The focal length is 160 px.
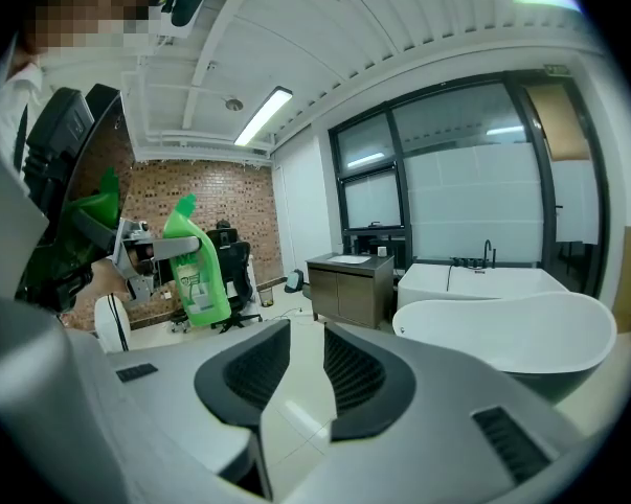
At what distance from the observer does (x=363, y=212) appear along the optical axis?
2.109 m

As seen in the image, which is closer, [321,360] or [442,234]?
[321,360]

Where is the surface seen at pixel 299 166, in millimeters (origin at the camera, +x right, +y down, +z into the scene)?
(-246, -1374, 2339)

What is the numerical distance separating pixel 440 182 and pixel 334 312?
5.879 ft

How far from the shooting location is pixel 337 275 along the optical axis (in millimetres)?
1419

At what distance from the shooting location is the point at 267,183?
2.887 metres

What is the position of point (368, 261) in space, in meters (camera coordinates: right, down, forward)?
(0.468, 0.089, 1.353)

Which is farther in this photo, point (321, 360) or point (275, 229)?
point (275, 229)

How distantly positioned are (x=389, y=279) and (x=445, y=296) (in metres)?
0.552

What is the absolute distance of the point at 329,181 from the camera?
2122 millimetres

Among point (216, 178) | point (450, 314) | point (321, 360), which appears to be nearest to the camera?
point (450, 314)

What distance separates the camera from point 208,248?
239mm

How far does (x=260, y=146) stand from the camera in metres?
2.315

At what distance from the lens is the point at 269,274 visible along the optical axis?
9.969ft

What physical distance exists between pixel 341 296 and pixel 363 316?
10.44 inches

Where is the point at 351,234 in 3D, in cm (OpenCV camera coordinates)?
(51.8, -24.9, 226.4)

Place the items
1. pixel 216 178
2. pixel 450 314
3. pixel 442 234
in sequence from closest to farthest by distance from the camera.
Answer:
pixel 450 314, pixel 442 234, pixel 216 178

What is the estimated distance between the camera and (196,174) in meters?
1.957

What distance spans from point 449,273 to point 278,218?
111.67 inches

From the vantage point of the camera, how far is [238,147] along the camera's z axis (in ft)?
7.652

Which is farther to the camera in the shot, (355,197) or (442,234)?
(355,197)

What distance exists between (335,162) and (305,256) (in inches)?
62.57

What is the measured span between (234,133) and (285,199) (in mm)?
1422
